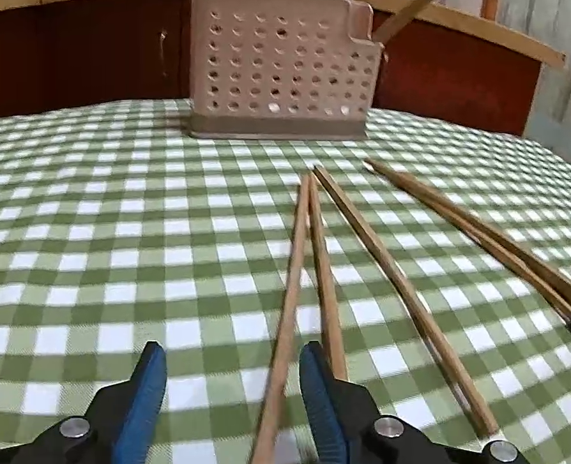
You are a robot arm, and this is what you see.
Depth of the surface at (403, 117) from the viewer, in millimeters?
about 521 mm
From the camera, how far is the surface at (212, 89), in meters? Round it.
about 0.33 m
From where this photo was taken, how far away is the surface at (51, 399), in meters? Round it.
about 0.12 m
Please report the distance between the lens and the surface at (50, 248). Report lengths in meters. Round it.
about 0.19 m
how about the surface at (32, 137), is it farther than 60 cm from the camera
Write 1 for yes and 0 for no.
0
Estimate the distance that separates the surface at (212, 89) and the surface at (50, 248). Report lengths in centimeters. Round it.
about 21 cm
